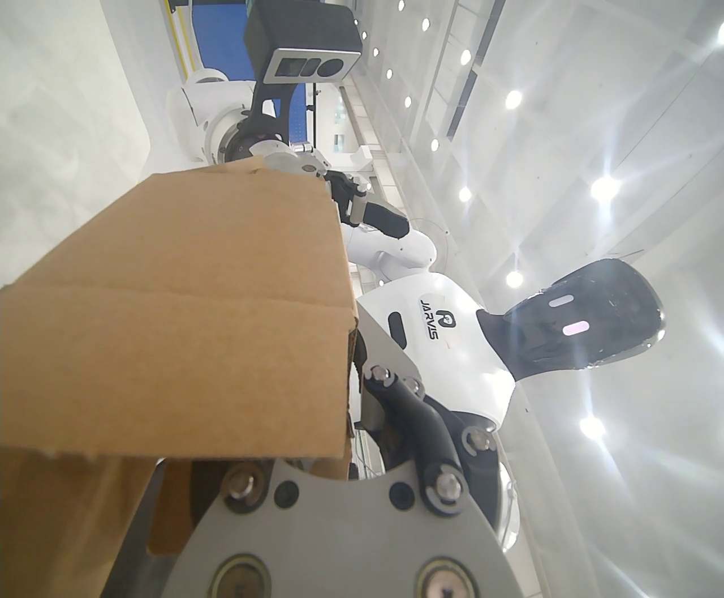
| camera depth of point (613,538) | 2895 mm |
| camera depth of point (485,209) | 4848 mm |
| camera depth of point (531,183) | 4135 mm |
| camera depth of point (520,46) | 3899 mm |
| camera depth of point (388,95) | 6714 mm |
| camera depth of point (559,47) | 3414 mm |
